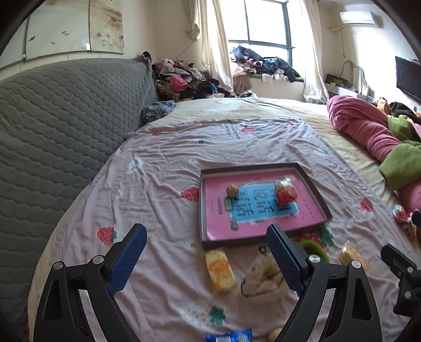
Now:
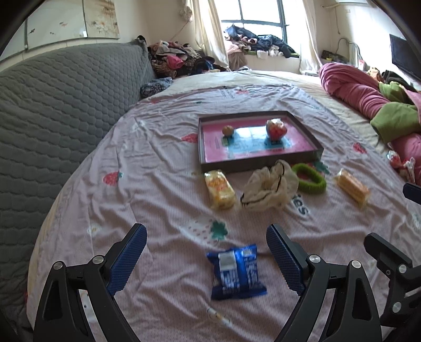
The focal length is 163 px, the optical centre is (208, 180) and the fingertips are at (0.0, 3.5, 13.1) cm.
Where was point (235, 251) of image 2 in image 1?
[231, 337]
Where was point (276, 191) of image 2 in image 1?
[278, 286]
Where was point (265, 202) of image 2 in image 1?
[266, 296]
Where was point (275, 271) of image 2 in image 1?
out of view
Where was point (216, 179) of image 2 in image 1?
[217, 263]
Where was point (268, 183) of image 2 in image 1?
[271, 270]
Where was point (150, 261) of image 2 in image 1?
[151, 336]
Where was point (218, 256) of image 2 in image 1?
[215, 340]
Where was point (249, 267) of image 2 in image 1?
out of view
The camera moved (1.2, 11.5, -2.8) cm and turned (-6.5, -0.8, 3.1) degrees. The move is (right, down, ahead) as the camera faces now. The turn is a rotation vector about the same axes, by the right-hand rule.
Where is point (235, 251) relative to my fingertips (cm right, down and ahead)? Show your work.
Match in image 1: (231, 337)
Lens distortion: too large to triangulate
Depth by eye ≈ 20.3 cm
Right of the camera ≈ 3.7 cm
Down from the camera ≈ 9.6 cm
From the fingertips = (right, down, depth) − fingertips = (3.7, 9.6, 20.3) − (0.0, 3.5, 13.1) = (3.7, 6.1, 7.2) cm
Between the fingers? no
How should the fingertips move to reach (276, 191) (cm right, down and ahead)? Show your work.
Match in image 1: (278, 286)
Lens distortion: too large to triangulate
Depth by eye ≈ 23.2 cm
Right of the camera ≈ 10.4 cm
Down from the camera ≈ 1.6 cm
From the fingertips = (right, down, depth) − fingertips = (10.4, 1.6, 23.2) − (0.0, 3.5, 13.1) = (10.4, -1.9, 10.1) cm
Between the fingers? no
